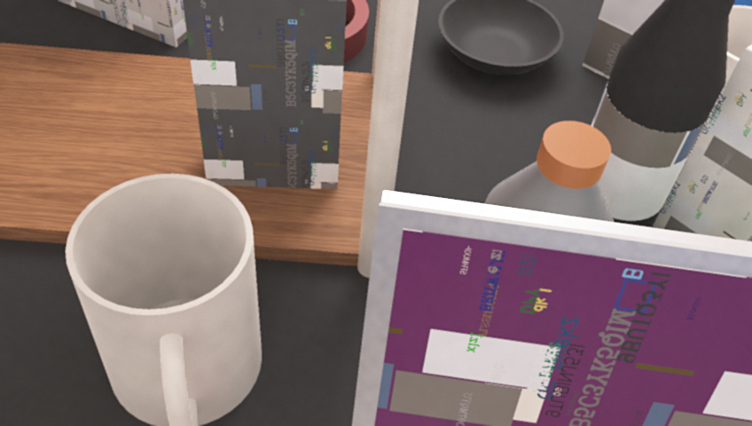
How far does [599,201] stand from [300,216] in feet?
0.706

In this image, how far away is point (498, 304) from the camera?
271mm

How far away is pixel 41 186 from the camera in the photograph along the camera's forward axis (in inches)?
20.23

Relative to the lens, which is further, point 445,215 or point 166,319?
point 166,319

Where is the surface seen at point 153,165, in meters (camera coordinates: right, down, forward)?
(-0.151, -0.032, 0.534)

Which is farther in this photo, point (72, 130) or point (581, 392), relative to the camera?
point (72, 130)

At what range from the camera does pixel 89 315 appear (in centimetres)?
36.6

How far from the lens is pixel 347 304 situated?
485mm

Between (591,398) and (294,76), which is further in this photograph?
(294,76)

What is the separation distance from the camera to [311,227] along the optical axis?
0.507 meters

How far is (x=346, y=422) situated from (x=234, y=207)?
137mm

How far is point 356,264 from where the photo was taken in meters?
0.504

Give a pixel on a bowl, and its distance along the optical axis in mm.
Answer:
(500, 34), 677 mm

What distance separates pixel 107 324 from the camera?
14.01 inches

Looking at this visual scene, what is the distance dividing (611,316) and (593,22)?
497 millimetres

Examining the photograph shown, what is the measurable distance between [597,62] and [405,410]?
432 millimetres

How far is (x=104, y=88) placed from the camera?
0.582 metres

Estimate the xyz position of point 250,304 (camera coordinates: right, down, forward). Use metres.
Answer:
(-0.063, 0.046, 0.392)
